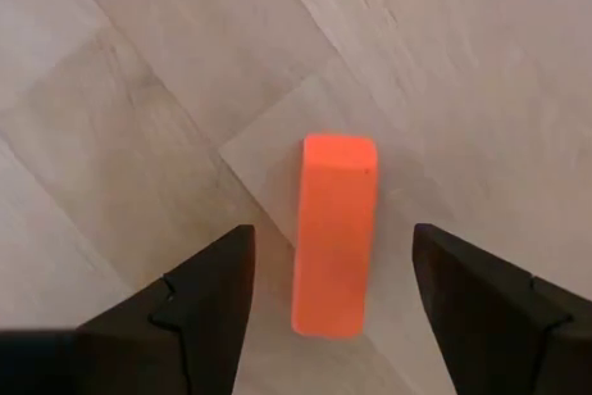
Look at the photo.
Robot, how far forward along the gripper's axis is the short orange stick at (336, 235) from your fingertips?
8 millimeters
